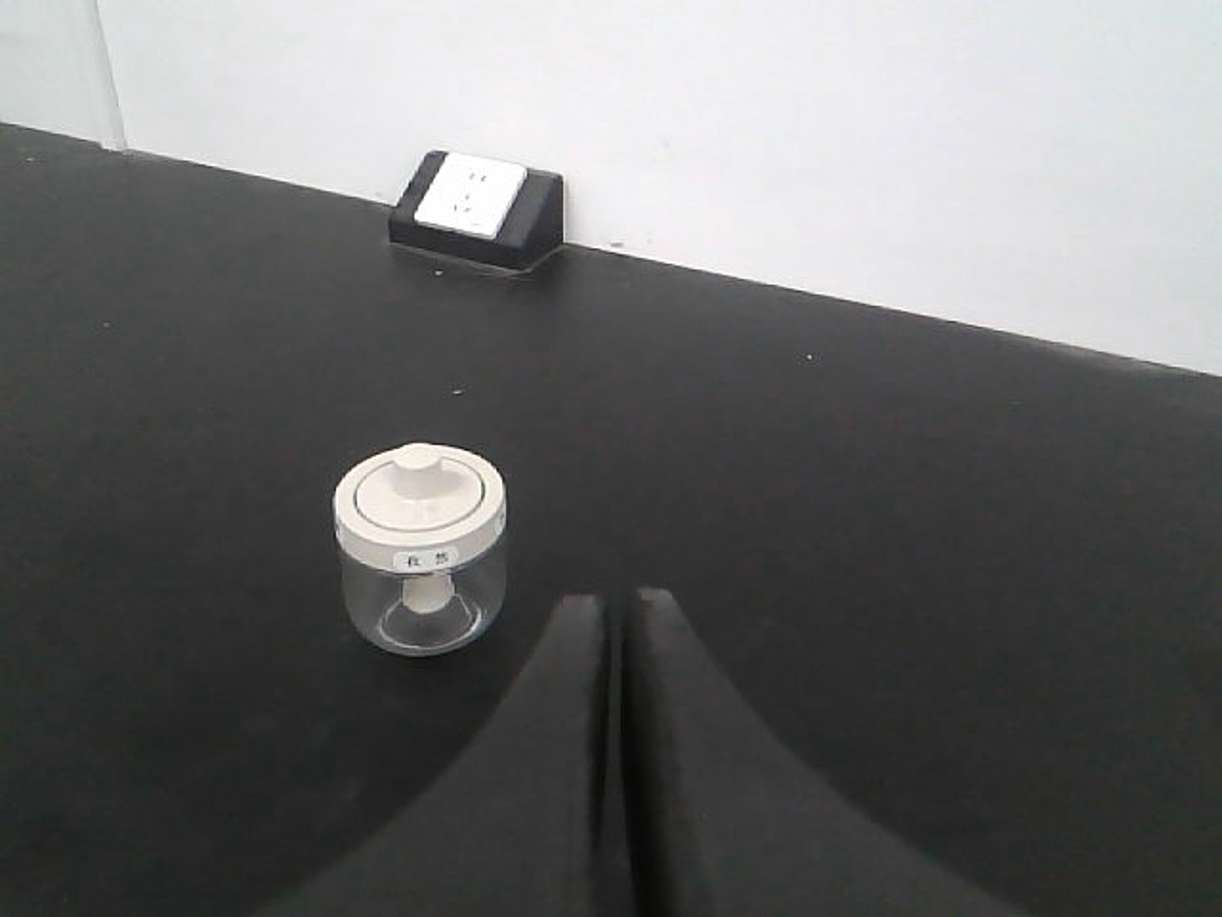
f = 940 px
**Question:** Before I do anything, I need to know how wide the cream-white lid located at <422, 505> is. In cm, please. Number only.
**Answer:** 7.8

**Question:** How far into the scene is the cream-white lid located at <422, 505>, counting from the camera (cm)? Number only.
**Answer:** 43.7

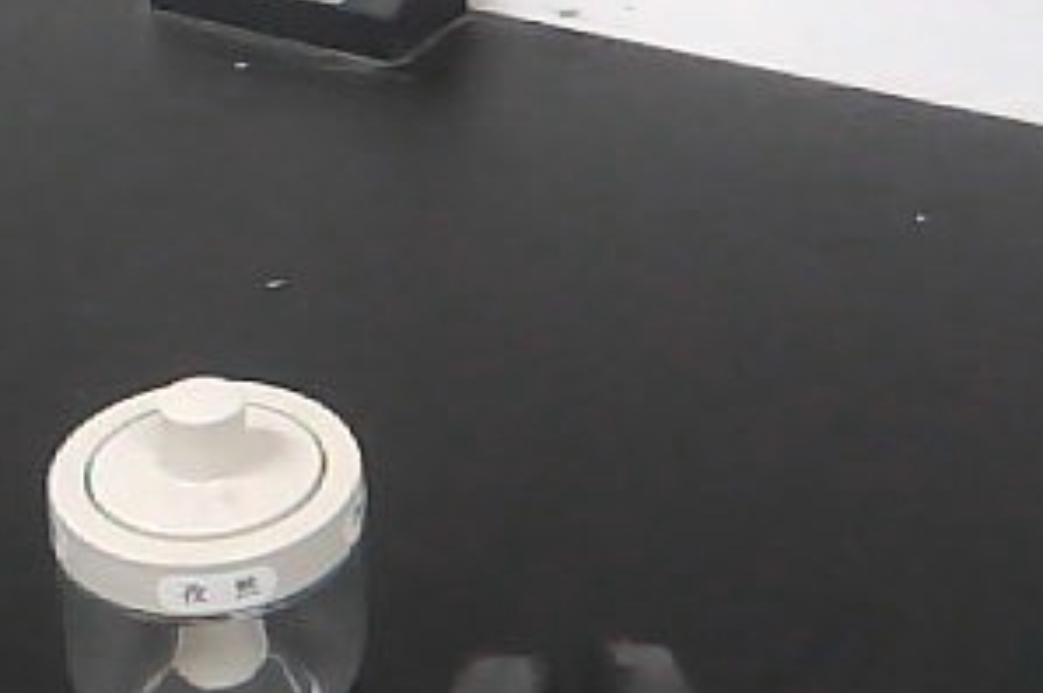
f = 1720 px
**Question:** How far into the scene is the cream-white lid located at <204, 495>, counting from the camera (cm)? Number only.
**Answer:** 43.4

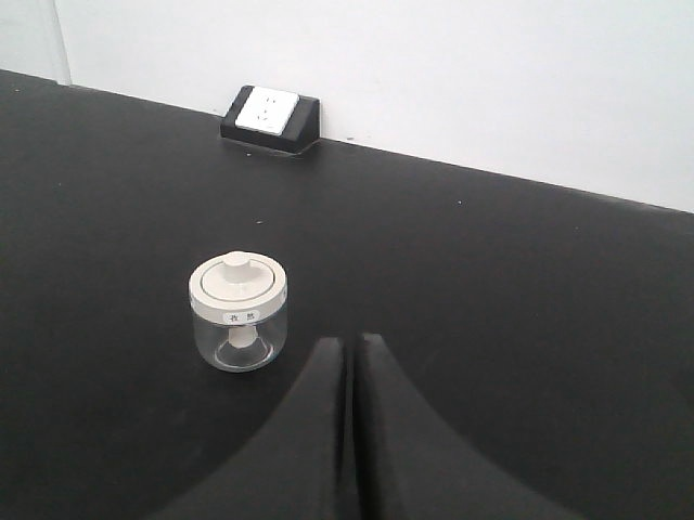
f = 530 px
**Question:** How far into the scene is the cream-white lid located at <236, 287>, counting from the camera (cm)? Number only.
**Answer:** 43.5

